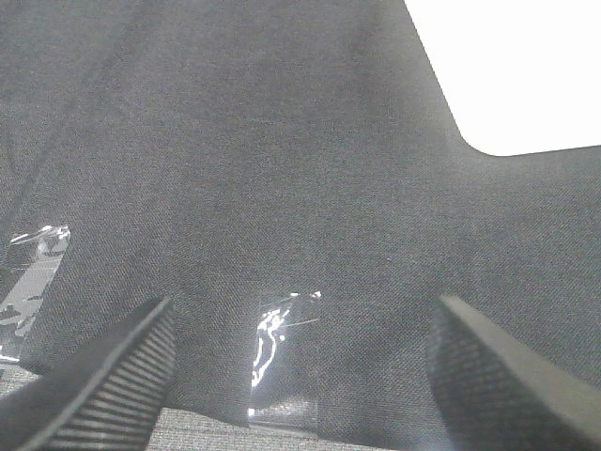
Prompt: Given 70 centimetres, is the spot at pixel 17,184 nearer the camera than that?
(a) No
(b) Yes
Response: b

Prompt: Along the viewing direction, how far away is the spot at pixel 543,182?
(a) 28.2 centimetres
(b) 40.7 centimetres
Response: b

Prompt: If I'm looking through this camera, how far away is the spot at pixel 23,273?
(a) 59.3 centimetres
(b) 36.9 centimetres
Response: b

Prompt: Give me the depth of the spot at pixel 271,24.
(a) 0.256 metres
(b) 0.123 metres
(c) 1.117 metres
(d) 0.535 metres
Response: d

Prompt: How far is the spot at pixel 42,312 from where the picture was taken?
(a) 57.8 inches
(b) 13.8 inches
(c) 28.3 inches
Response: b

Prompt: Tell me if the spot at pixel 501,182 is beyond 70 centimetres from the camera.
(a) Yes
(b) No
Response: b

